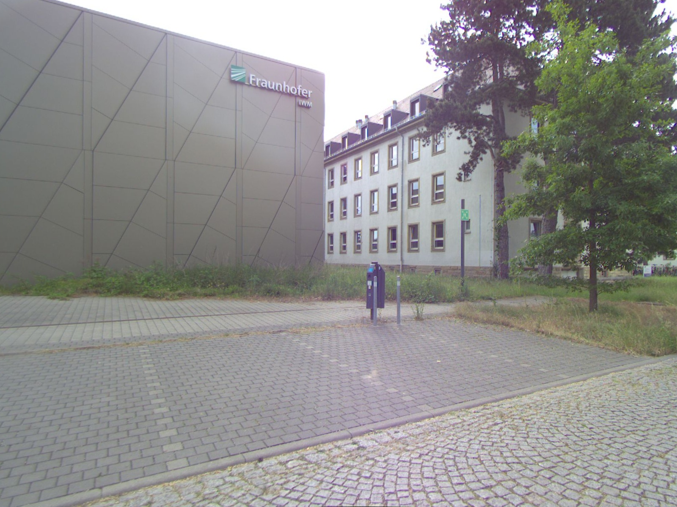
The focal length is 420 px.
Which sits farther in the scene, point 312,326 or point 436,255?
point 436,255

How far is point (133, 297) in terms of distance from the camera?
12.6m

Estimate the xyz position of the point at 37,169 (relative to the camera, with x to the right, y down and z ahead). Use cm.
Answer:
(-1043, -282, 1526)

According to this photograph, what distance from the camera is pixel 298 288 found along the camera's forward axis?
1457cm

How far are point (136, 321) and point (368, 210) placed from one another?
30.9m

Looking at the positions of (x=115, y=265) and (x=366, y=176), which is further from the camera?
(x=366, y=176)

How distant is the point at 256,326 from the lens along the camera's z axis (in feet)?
28.3

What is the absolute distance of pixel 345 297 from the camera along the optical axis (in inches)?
541

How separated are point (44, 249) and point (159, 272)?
171 inches

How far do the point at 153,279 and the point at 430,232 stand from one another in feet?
69.9

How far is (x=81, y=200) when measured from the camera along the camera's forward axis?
51.9 ft

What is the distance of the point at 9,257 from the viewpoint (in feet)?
48.9

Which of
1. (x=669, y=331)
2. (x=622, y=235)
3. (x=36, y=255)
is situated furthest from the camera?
(x=36, y=255)

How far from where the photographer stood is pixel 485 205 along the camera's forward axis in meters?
26.3

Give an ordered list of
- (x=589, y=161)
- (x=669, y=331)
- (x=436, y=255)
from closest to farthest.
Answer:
(x=669, y=331), (x=589, y=161), (x=436, y=255)

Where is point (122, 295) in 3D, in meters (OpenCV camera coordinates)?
(-6.44, 1.23, 12.93)

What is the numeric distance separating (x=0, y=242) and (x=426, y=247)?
24520 mm

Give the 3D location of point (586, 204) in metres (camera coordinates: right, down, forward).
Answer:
(5.88, -1.12, 9.51)

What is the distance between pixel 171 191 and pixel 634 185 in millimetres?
15784

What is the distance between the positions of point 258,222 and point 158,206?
4077 mm

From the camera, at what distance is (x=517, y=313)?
981 cm

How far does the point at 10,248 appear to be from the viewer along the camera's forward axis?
48.9ft

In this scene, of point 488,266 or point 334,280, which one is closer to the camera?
point 334,280
